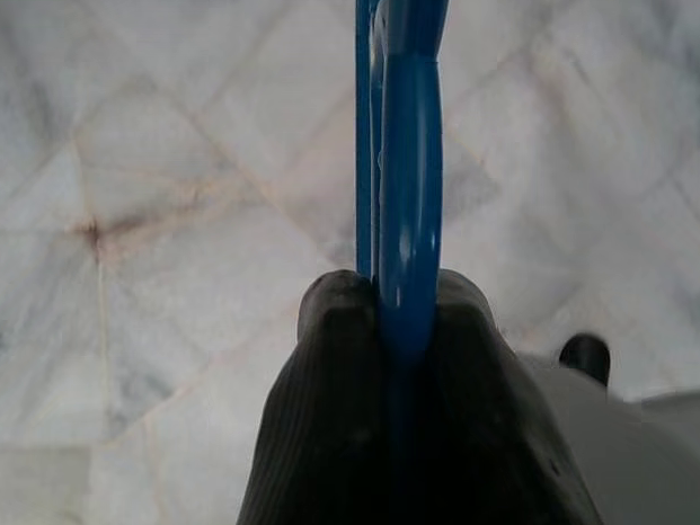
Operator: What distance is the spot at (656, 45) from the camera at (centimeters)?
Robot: 63.4
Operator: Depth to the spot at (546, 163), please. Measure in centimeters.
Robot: 63.6
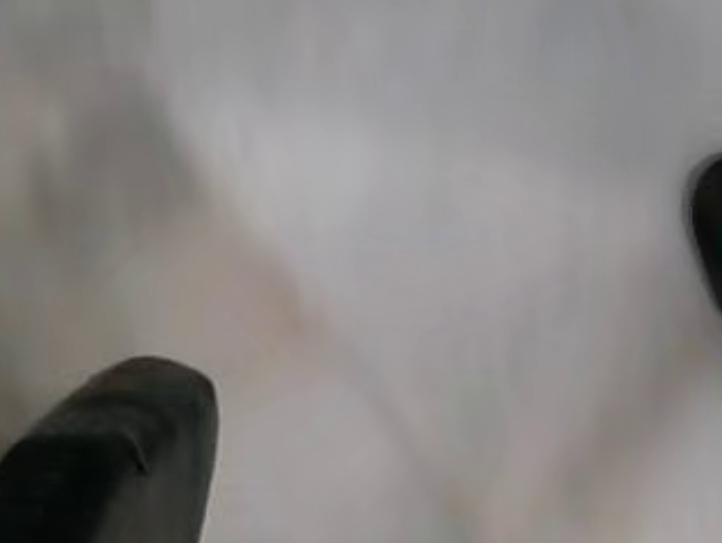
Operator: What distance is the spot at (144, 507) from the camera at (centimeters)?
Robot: 7.5
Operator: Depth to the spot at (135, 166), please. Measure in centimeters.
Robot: 67.8
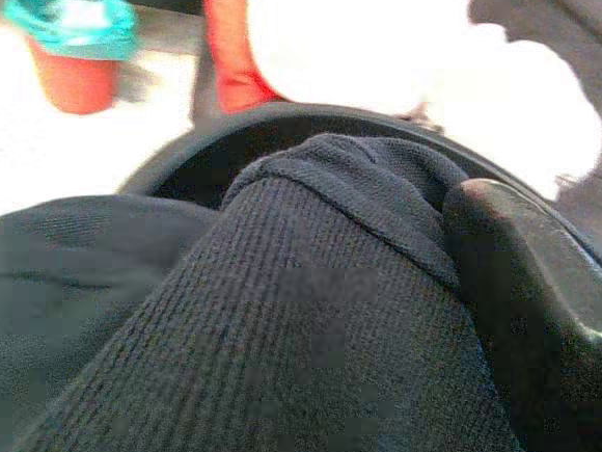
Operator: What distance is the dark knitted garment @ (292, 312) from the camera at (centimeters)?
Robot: 6.9
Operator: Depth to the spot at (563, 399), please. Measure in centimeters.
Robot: 5.8
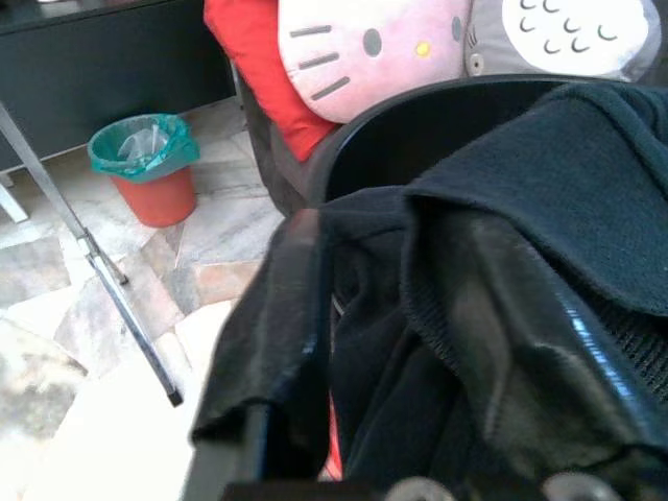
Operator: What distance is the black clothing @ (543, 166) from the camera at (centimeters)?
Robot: 8.2
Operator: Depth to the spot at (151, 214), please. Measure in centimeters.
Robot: 120.8
